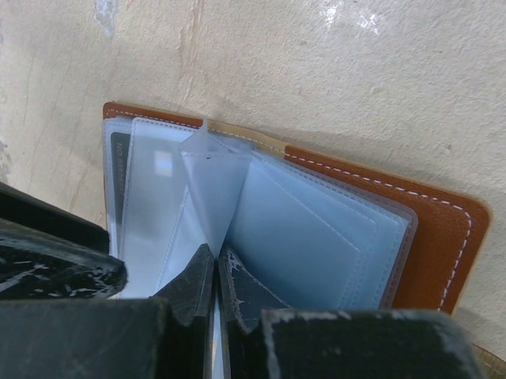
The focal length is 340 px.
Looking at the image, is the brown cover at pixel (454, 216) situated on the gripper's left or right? right
